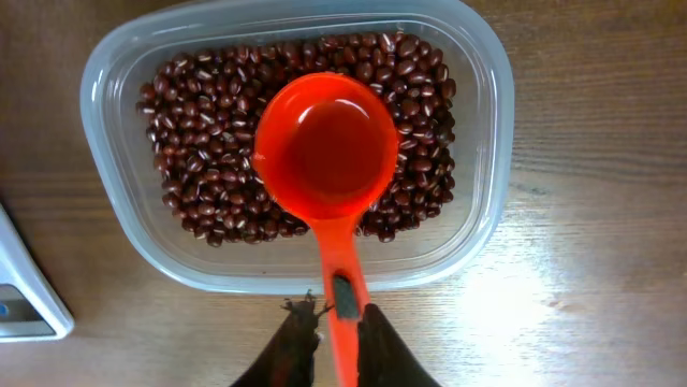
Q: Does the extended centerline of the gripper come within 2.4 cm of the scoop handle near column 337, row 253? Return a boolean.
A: True
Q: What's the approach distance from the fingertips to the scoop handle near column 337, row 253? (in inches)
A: About 1.9 in
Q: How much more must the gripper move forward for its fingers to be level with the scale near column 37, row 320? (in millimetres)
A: About 122 mm
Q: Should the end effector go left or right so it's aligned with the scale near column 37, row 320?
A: Left
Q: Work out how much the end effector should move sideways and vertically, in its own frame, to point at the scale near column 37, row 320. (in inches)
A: Left 9.0 in / down 4.9 in
